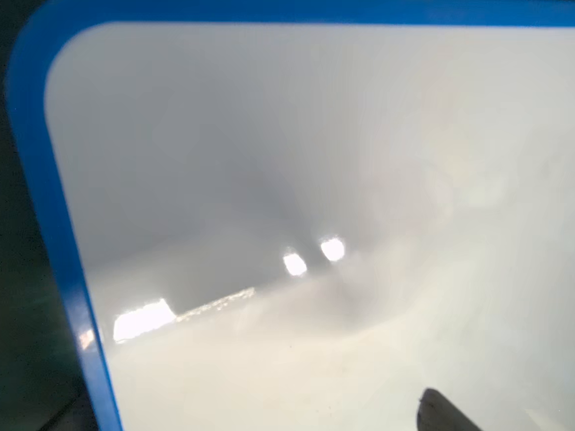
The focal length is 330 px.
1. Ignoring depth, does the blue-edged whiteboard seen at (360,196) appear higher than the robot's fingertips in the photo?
Yes
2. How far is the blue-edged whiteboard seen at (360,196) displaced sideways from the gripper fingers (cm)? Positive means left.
-2.7
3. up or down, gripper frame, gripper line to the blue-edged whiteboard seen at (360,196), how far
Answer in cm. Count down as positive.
-4.7
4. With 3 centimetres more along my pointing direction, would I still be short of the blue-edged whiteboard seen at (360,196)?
No
